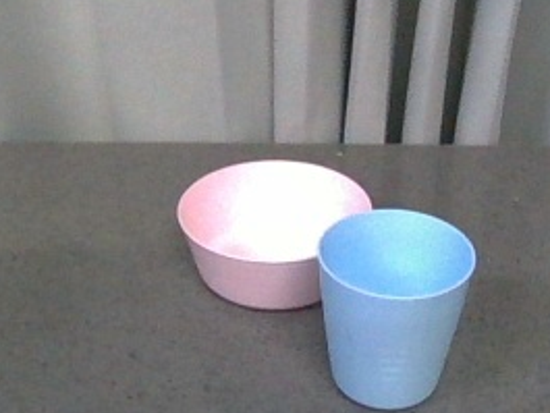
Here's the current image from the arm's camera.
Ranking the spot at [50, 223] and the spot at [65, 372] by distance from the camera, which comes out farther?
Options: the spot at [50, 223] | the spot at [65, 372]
the spot at [50, 223]
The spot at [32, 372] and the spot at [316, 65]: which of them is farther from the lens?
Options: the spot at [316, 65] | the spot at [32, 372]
the spot at [316, 65]
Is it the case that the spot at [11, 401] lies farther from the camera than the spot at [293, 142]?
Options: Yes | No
No
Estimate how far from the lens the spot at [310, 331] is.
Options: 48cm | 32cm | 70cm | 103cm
48cm
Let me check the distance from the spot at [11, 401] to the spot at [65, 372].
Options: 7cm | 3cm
3cm
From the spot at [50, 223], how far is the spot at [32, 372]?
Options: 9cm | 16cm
16cm
